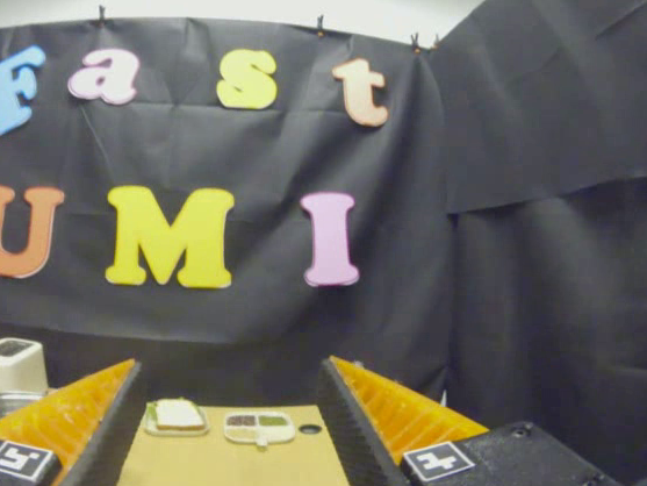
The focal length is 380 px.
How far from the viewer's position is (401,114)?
1229 mm

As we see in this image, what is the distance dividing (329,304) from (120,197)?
0.717m

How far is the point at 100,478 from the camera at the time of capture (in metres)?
0.071

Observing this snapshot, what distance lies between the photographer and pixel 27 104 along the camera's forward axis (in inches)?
32.76

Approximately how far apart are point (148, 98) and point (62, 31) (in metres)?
0.515

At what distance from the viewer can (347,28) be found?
1394 millimetres

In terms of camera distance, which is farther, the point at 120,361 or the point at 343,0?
the point at 343,0

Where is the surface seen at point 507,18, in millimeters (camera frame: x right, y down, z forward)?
(664, -779, 902)

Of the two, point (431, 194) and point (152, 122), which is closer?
point (152, 122)

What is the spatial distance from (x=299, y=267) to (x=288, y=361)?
0.319m

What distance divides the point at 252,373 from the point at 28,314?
27.29 inches

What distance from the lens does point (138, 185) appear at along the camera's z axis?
3.197 feet

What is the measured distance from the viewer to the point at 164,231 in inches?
38.90

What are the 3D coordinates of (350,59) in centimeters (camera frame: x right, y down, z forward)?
(13.7, -75.9, 124.6)

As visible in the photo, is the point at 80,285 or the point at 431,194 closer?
the point at 80,285

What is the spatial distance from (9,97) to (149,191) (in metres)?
0.623

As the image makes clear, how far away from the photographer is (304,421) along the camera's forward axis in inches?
32.47

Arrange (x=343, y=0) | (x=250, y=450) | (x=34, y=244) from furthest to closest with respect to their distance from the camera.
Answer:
1. (x=343, y=0)
2. (x=34, y=244)
3. (x=250, y=450)

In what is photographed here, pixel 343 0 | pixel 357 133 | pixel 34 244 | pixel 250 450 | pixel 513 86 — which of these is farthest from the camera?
pixel 343 0

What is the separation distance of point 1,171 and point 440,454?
1.241 meters

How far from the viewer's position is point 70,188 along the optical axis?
0.897 m

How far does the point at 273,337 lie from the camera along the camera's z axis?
1055 millimetres

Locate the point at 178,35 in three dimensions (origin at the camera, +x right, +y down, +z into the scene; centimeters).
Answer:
(-47.6, -85.0, 107.6)
